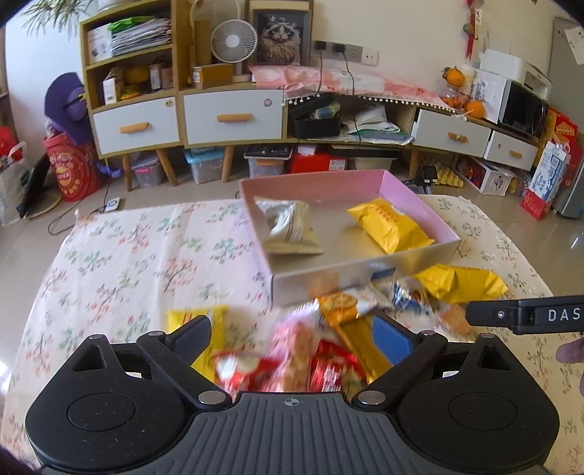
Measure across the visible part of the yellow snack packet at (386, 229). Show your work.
Real size: about 5.3 cm
Edges: (374, 242), (403, 213)
Size in pixels = sqrt((403 - 374)^2 + (242 - 213)^2) = 41 px
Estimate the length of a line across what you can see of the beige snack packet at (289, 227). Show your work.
Real size: about 6.2 cm
Edges: (289, 200), (289, 254)
Size in pixels = 254 - 200 = 54 px
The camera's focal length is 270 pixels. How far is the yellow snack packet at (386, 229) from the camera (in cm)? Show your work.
Depth = focal length * real size / size in pixels = 270 * 5.3 / 41 = 34.9 cm
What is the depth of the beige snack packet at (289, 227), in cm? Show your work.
Depth = focal length * real size / size in pixels = 270 * 6.2 / 54 = 31.0 cm
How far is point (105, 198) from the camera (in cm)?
98.4
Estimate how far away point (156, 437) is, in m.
0.042
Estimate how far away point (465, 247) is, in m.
0.370
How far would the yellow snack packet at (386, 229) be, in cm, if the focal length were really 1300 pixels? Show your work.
Depth = focal length * real size / size in pixels = 1300 * 5.3 / 41 = 168.0 cm
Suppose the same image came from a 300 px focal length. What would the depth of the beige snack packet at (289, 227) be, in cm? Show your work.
Depth = focal length * real size / size in pixels = 300 * 6.2 / 54 = 34.4 cm
